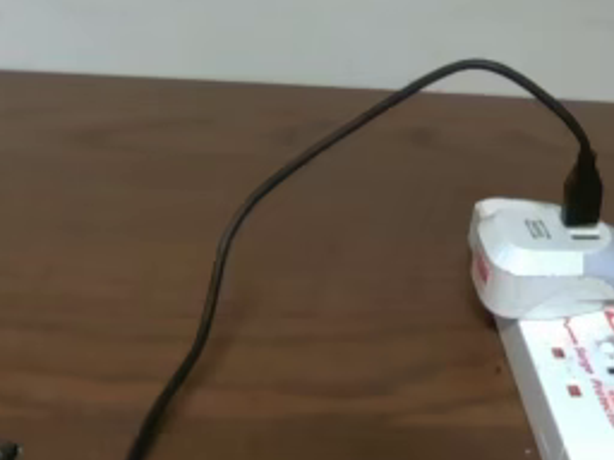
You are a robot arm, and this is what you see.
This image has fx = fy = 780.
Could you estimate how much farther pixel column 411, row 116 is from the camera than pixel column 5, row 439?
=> by 27.0 centimetres
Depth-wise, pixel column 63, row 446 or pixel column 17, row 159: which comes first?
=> Pixel column 63, row 446, I think.
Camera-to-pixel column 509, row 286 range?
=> That's 34.2 centimetres.
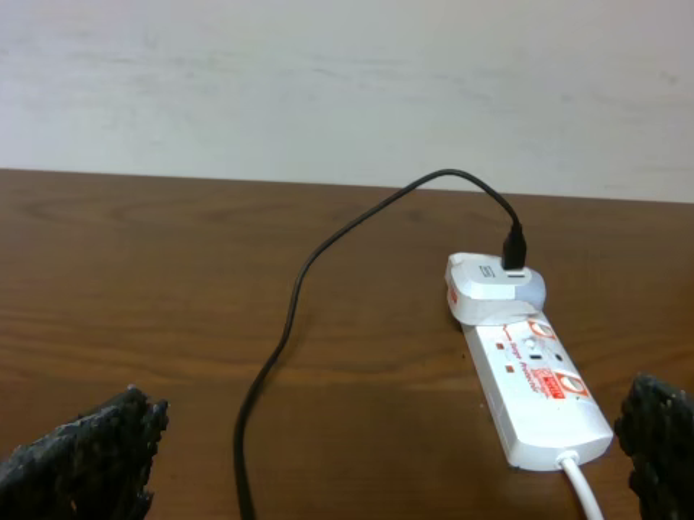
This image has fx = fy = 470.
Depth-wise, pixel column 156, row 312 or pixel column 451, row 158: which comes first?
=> Pixel column 156, row 312, I think.
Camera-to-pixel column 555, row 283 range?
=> That's 44.5 centimetres.
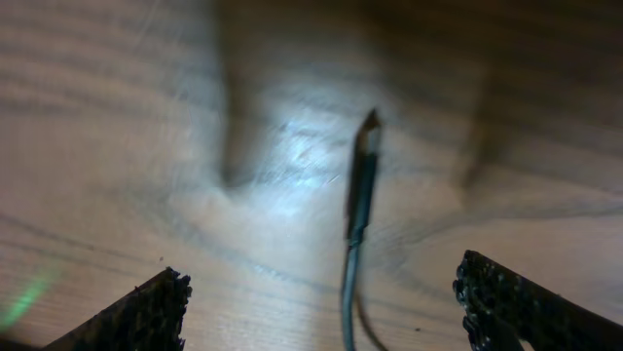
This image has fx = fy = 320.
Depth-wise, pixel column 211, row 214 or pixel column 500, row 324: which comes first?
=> Pixel column 500, row 324, I think.
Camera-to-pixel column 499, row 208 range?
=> That's 10.7 centimetres.
